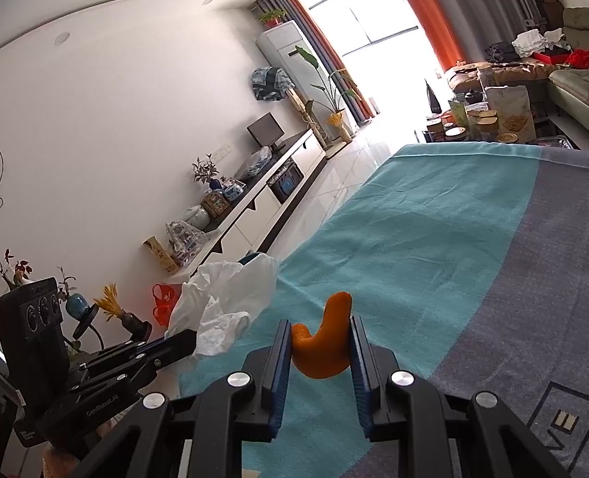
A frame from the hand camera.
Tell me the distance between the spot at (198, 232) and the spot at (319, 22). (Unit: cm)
318.8cm

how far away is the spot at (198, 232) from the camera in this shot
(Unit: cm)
186.6cm

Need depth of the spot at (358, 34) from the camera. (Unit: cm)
288.9cm

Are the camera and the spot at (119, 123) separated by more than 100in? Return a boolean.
False

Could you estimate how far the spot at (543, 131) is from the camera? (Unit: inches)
26.1in

